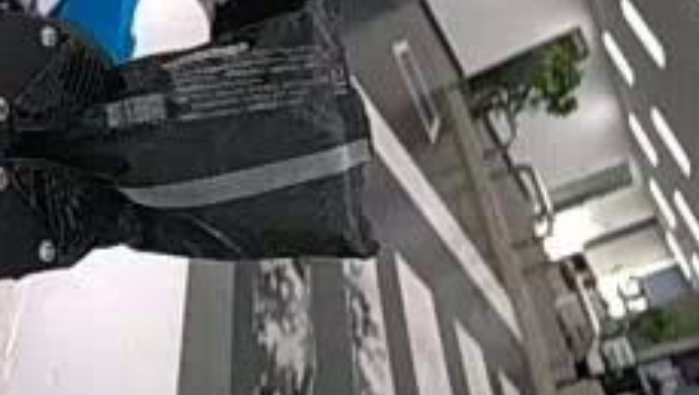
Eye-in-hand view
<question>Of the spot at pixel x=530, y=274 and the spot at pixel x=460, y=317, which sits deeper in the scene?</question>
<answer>The spot at pixel x=530, y=274</answer>
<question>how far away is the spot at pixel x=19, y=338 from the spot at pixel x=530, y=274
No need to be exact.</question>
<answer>6.9 m</answer>
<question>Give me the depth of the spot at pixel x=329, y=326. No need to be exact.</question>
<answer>2.8 m</answer>
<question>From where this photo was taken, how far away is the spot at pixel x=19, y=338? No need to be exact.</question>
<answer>0.4 m</answer>
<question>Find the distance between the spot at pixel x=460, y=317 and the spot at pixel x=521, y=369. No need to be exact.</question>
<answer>1.6 m</answer>
